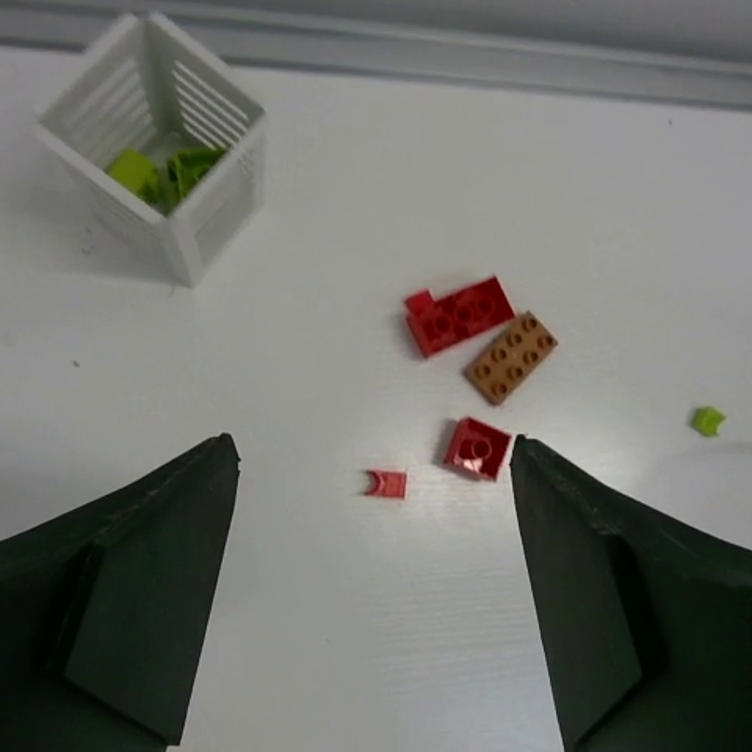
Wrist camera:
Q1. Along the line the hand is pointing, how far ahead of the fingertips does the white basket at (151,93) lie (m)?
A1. 0.261m.

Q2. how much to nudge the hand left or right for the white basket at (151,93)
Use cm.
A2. Left 13.0cm.

